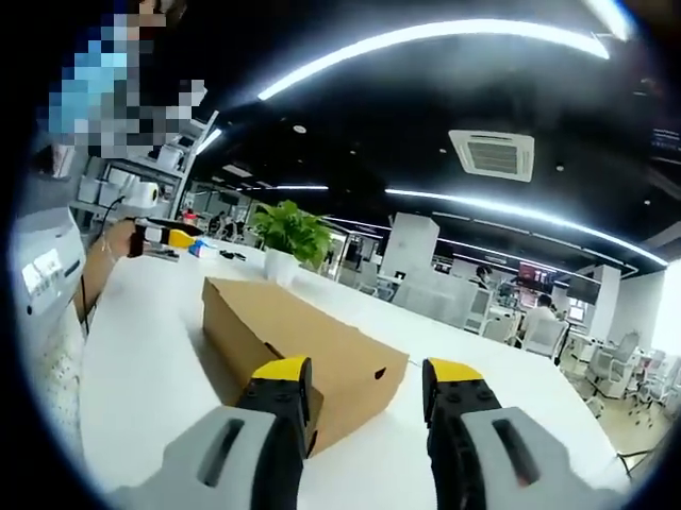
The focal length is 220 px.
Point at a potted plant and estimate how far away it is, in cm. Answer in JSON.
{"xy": [294, 236], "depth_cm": 83.9}
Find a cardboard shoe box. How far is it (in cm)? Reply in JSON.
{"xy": [256, 323], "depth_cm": 21.7}
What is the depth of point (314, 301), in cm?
76.7
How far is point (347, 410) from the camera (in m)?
0.166
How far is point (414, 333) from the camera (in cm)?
71.5
